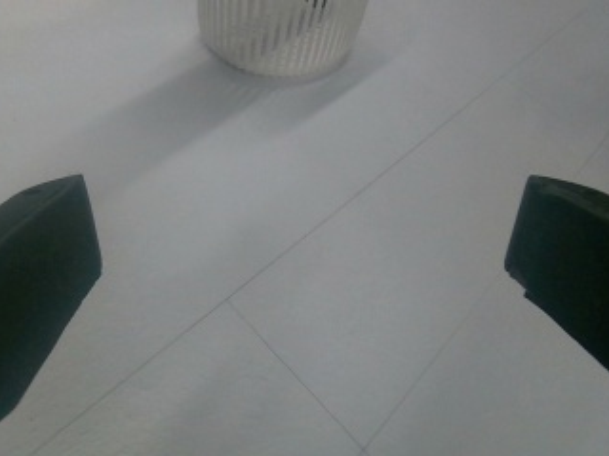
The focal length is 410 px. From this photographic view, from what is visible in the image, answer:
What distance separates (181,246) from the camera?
0.215 meters

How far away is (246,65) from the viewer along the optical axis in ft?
0.938

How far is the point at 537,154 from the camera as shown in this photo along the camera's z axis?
0.315m

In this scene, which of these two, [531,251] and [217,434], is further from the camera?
[217,434]

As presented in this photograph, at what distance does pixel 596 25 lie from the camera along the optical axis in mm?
440

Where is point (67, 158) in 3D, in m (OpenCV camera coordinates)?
(-0.136, -0.040, 0.228)

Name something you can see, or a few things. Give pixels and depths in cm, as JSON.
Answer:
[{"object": "basket", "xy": [276, 37], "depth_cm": 26.5}]

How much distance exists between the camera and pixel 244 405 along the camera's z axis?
0.182 meters

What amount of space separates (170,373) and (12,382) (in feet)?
0.423

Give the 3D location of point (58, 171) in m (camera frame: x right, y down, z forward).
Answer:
(-0.138, -0.032, 0.222)

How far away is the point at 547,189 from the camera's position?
8.1 cm

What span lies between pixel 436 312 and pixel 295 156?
4.92 inches

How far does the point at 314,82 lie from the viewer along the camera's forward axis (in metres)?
0.305

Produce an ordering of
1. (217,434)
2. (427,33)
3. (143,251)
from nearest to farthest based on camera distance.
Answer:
1. (217,434)
2. (143,251)
3. (427,33)

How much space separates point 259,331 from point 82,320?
3.27 inches

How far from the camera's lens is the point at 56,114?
9.50 inches

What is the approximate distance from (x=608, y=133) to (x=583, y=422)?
9.53 inches

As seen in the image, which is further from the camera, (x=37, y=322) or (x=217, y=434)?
(x=217, y=434)
